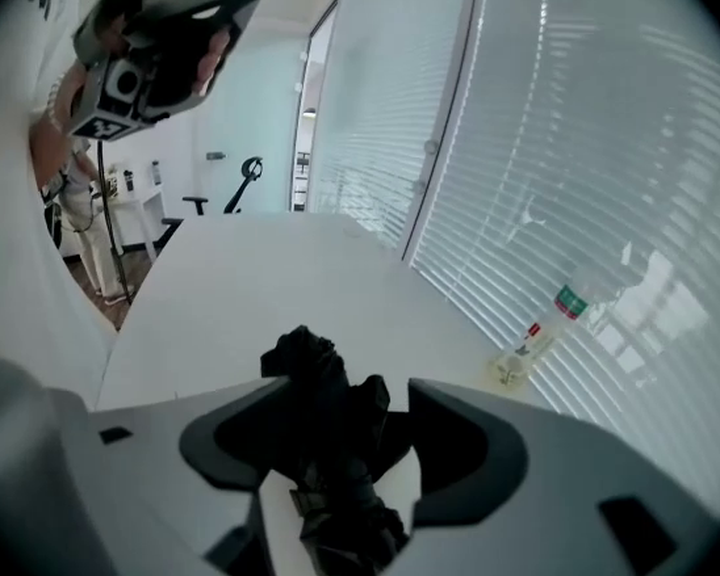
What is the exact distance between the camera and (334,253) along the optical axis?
0.492 m

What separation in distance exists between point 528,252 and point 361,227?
1.704 ft

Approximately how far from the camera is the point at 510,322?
0.331 m

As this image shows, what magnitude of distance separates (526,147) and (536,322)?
0.321m

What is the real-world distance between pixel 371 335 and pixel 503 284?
27.9 centimetres

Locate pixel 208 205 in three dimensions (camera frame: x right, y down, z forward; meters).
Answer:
(-1.473, -0.796, 1.563)

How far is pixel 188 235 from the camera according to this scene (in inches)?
16.73

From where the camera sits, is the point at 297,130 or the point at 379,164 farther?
the point at 297,130

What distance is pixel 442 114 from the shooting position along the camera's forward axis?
34.6cm

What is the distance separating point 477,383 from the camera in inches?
10.55

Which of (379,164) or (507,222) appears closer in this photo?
(507,222)

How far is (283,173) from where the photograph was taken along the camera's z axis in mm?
1713

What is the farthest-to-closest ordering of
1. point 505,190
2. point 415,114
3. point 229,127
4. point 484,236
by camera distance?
point 229,127, point 415,114, point 484,236, point 505,190

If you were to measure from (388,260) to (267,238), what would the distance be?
332mm

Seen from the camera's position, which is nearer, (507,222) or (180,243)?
(507,222)

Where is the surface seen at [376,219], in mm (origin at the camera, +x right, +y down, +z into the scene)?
(57, -237, 664)

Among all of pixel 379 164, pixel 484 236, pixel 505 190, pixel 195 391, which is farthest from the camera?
pixel 379 164

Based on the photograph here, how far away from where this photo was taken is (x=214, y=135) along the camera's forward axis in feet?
4.300

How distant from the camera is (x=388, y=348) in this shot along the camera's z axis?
297mm

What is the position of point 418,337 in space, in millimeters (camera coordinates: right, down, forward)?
(100, 86, 327)

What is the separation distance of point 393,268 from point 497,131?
0.385m

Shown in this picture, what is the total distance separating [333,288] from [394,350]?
16.9 centimetres

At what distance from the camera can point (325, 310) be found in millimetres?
333
